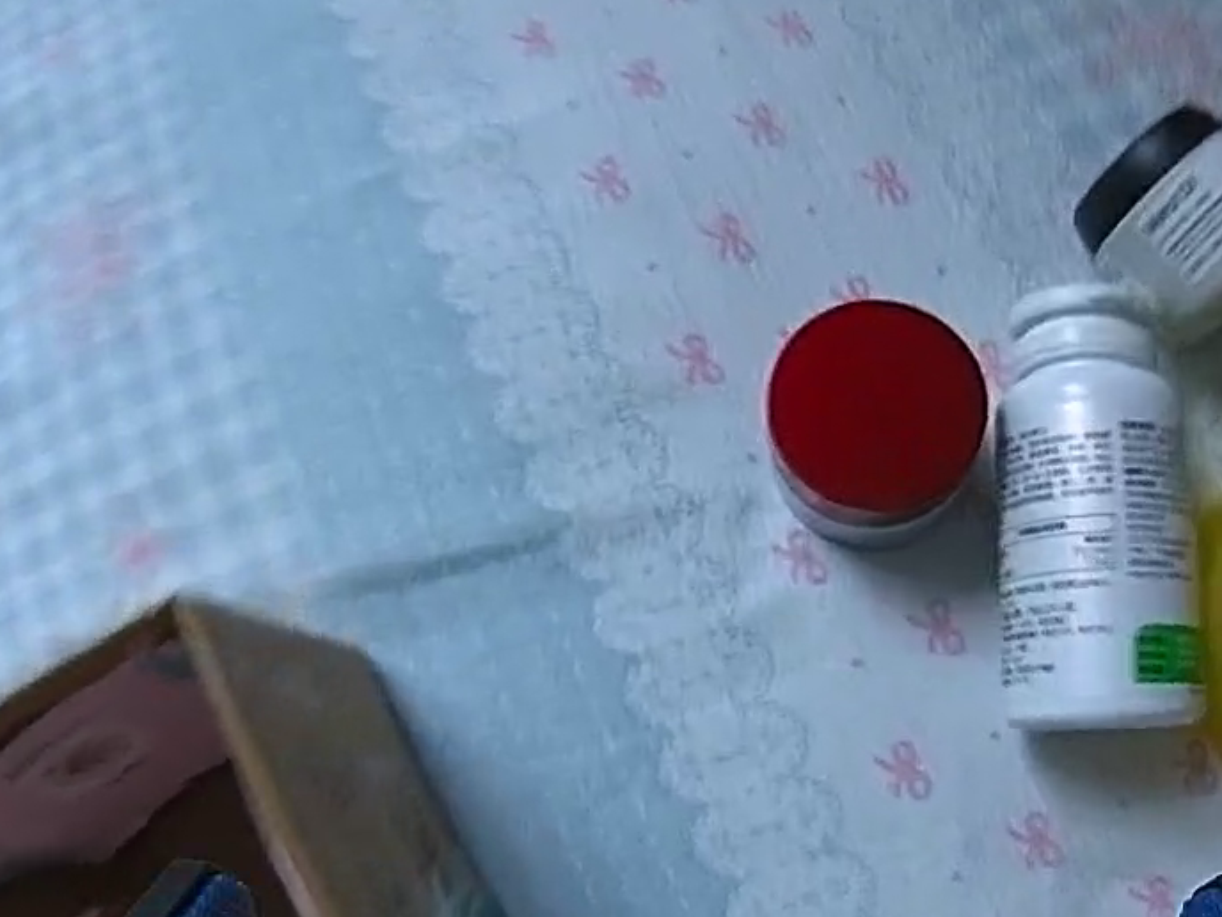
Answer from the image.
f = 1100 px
Prompt: Would the black-lidded cream jar at pixel (1194, 219) have to shift to the right or to the left to be centred horizontally in the shot?
Response: left

Prompt: Up or down in the image: which way must the red-lidded jar at pixel (880, 409) move to reach the open cardboard box at pixel (436, 901)?
Response: down

Prompt: in the image, relative to the red-lidded jar at pixel (880, 409), is the white pill bottle at pixel (1091, 546) left or right?
Response: right

Prompt: The black-lidded cream jar at pixel (1194, 219) stays where it is. Does the red-lidded jar at pixel (880, 409) need to move up or down in the image to get there?
Response: up

Prompt: On the image's horizontal axis, does the open cardboard box at pixel (436, 901) fall left or right of the white pill bottle at pixel (1091, 546)?
Response: left

Prompt: To reach the black-lidded cream jar at pixel (1194, 219) in this image, which way should the white pill bottle at pixel (1091, 546) go vertically?
Response: up

Prompt: Is the red-lidded jar at pixel (880, 409) broader than 7 cm? Write 1 for yes and 0 for no.
Response: 0

